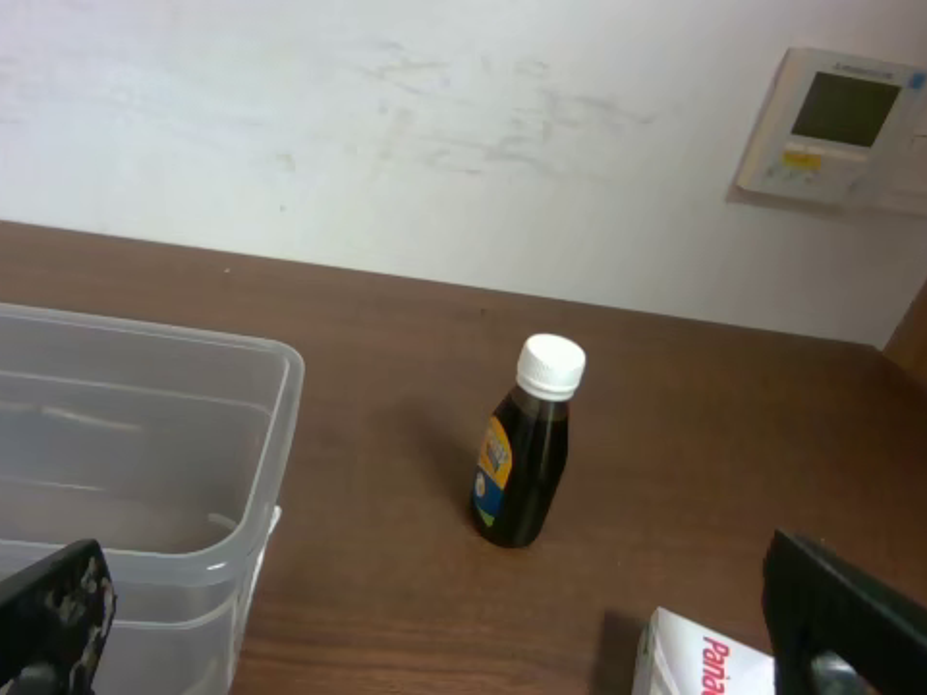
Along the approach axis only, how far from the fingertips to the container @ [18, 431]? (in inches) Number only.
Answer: 7.1
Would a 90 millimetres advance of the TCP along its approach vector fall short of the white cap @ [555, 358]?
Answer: yep
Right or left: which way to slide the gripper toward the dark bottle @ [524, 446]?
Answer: right
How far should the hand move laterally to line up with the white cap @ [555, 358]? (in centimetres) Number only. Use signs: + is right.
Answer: +6.5
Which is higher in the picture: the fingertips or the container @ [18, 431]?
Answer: the container @ [18, 431]
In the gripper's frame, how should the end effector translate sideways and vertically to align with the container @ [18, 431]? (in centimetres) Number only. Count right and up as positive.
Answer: [-18.9, -8.9]
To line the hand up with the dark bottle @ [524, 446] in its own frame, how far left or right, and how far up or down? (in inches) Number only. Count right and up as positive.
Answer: [+2.1, -4.0]
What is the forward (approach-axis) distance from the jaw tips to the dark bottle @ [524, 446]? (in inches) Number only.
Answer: 7.4
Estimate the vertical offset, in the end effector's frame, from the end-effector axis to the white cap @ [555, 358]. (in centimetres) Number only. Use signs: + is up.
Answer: -5.6
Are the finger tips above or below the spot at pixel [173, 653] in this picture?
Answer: above
